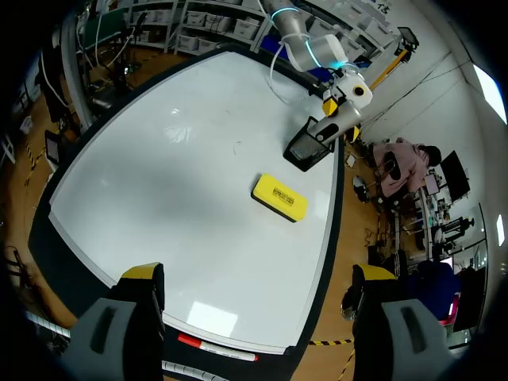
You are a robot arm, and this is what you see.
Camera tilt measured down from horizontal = 58 deg
